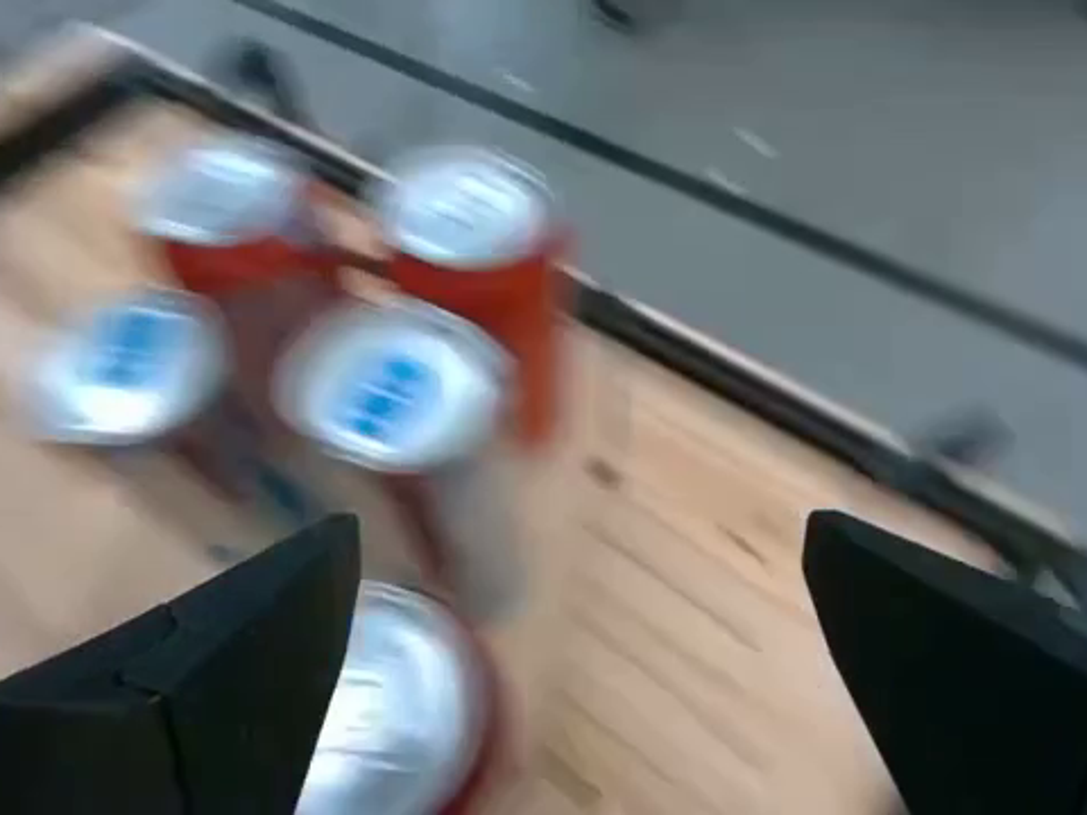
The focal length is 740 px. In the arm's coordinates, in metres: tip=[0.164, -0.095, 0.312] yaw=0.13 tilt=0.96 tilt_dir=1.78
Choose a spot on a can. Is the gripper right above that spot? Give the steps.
Can: at (474, 234)
Going straight down, the gripper lands at: (608, 799)
Offset right in the image ≈ -0.031 m
Offset up in the image ≈ 0.130 m
Image right, in the arm's axes = (cos(yaw), sin(yaw)) = (cos(0.13), sin(0.13)) = (0.992, 0.130)
Image up, in the arm's axes = (-sin(yaw), cos(yaw)) = (-0.130, 0.992)
Move = offset right × image right + offset up × image up = -0.031 × (0.992, 0.130) + 0.130 × (-0.130, 0.992) = (-0.048, 0.125) m
Goal = tip + move = (0.164, -0.095) + (-0.048, 0.125) = (0.116, 0.030) m
Length of the move = √((-0.048)² + 0.125²) = 0.134 m
Lined up (within 0.02 m)? 0.134 ≥ 0.02, so no
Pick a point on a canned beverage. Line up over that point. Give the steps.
Canned beverage: at (408, 727)
Going straight down, the gripper lands at: (608, 799)
Offset right in the image ≈ -0.040 m
Offset up in the image ≈ -0.015 m (measured in the arm's xy plane; from this camera angle, the point appears above the landing spot)
Image right, in the arm's axes = (cos(yaw), sin(yaw)) = (cos(0.13), sin(0.13)) = (0.992, 0.130)
Image up, in the arm's axes = (-sin(yaw), cos(yaw)) = (-0.130, 0.992)
Move = offset right × image right + offset up × image up = -0.040 × (0.992, 0.130) + (-0.015) × (-0.130, 0.992) = (-0.038, -0.020) m
Goal = tip + move = (0.164, -0.095) + (-0.038, -0.020) = (0.126, -0.115) m
Length of the move = √((-0.038)² + (-0.020)²) = 0.043 m
Lined up already (within 0.02 m)? 0.043 ≥ 0.02, so no
